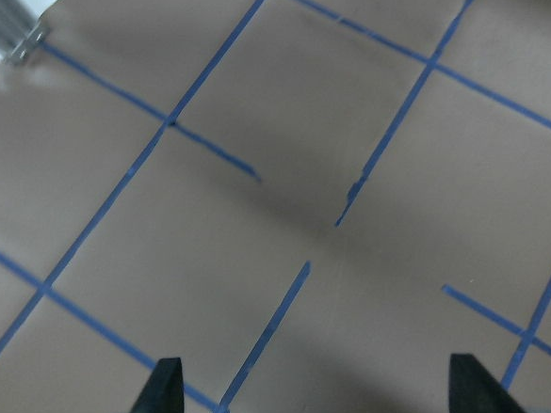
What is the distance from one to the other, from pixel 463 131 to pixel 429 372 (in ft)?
0.915

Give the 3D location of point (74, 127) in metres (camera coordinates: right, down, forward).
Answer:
(-0.241, -0.095, 0.526)

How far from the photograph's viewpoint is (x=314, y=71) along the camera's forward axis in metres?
0.540

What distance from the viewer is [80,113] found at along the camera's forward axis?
53.0 cm

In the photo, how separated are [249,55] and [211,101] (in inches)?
3.04

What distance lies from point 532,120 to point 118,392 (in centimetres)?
56.3

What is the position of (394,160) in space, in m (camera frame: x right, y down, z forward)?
(0.139, -0.054, 0.512)

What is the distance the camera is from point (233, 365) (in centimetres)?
46.2

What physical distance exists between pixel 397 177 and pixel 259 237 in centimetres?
17.5

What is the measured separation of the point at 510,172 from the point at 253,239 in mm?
308

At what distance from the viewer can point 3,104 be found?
1.753ft

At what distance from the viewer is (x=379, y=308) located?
0.473 m

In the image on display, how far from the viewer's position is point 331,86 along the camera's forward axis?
0.535m

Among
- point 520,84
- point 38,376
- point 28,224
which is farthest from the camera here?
point 520,84

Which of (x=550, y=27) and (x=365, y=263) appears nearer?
(x=365, y=263)

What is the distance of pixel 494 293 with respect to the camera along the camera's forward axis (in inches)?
18.74

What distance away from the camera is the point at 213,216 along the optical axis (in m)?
0.499

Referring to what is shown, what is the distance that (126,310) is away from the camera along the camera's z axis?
0.476 metres

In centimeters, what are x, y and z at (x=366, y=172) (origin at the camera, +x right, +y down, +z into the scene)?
(10.7, -4.0, 50.9)

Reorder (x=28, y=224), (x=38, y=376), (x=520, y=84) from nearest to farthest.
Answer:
(x=38, y=376), (x=28, y=224), (x=520, y=84)

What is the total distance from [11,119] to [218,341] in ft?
1.197

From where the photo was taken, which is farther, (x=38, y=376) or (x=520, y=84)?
(x=520, y=84)
